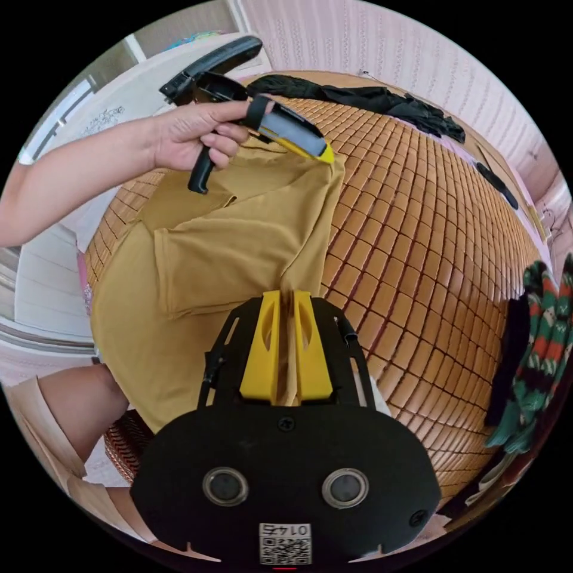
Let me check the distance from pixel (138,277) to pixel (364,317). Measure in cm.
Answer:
That's roughly 33.4 centimetres.
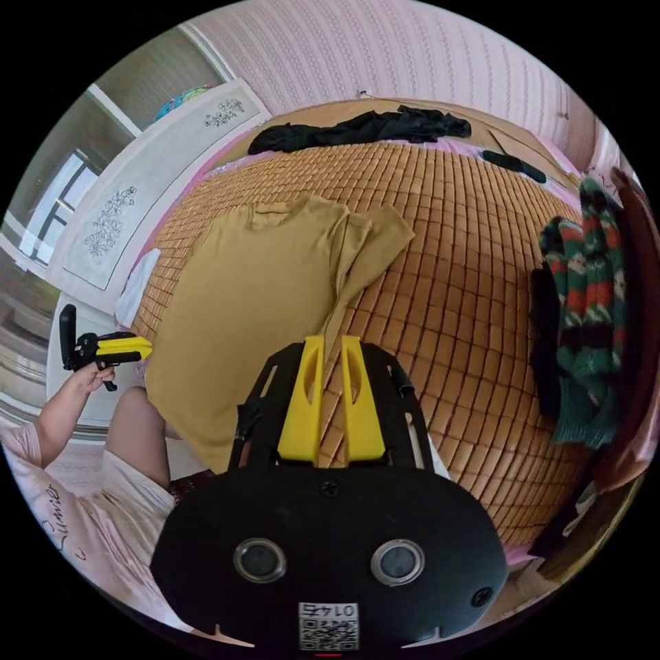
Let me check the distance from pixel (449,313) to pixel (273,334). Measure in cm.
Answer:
That's roughly 26.9 centimetres.
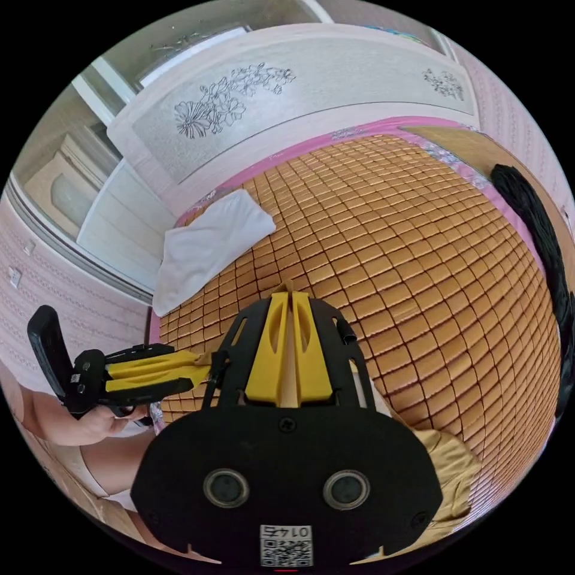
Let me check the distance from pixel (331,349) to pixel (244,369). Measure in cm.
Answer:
That's roughly 4.1 centimetres.
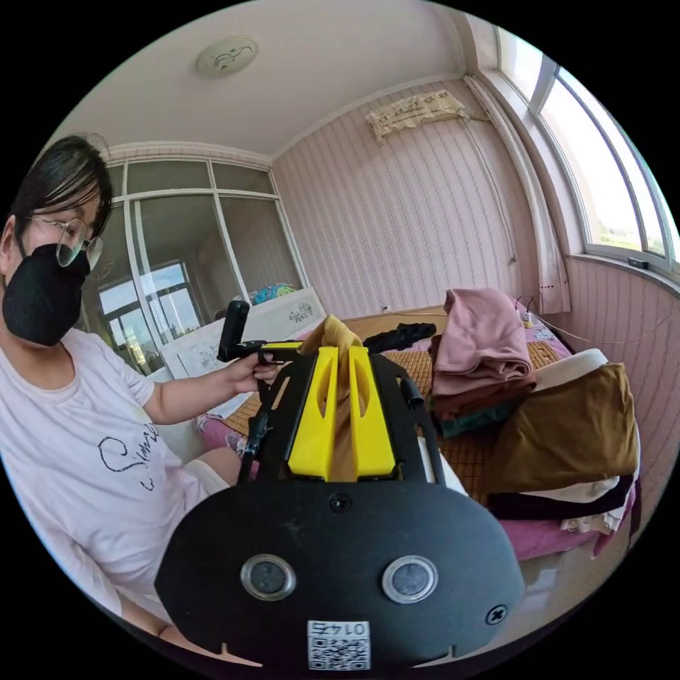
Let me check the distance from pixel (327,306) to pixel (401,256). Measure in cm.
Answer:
That's roughly 114.9 centimetres.
